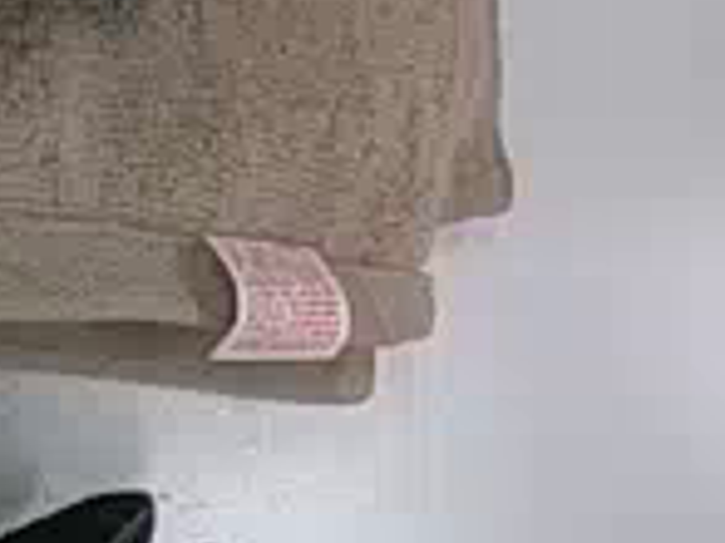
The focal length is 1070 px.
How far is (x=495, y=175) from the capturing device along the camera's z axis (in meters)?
0.29

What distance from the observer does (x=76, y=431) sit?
23.6cm

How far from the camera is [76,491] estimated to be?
9.31 inches

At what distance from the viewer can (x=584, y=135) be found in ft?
1.04

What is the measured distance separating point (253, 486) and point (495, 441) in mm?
74

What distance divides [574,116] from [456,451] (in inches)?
4.10

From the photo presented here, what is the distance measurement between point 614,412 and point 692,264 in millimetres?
64

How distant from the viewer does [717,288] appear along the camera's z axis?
36.5 centimetres

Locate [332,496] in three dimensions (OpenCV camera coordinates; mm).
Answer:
(-6, 54, 264)

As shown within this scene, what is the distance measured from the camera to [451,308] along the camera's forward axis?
0.28 m

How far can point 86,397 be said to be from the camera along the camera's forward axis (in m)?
0.24

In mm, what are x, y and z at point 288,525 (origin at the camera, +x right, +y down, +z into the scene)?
(-16, 59, 257)

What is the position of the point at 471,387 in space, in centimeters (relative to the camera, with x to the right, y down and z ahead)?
(3.0, 3.1, 29.0)

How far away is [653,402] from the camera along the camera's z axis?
1.120ft

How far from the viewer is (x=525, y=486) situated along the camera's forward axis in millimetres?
303
